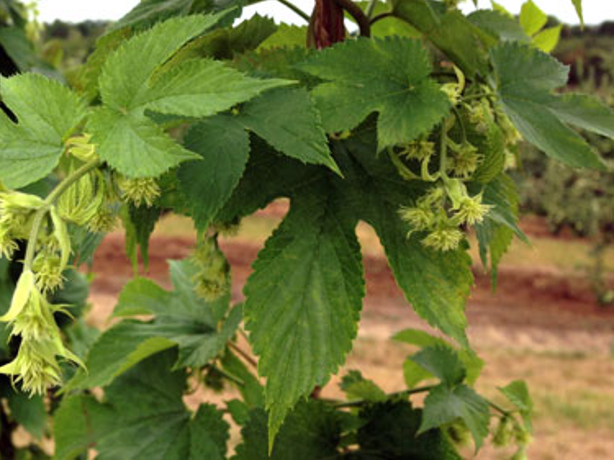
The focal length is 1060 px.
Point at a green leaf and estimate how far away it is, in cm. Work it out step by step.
Pixel: (303, 302)
Endpoints: (270, 439), (323, 190)
Span in pixels = √((323 - 270)² + (439 - 190)²) = 255 px
Actual span ≈ 9.2 cm
Distance = focal length × actual span / span in pixels = 1060 × 9.2 / 255 = 38.2 cm
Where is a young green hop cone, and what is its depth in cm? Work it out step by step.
Pixel: (33, 339)
Endpoints: (25, 270), (41, 393)
Span in pixels = √((41 - 25)² + (393 - 270)²) = 124 px
Actual span ≈ 3.5 cm
Distance = focal length × actual span / span in pixels = 1060 × 3.5 / 124 = 29.9 cm
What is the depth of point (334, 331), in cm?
37.9
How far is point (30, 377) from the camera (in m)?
0.307
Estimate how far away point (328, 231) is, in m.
0.397
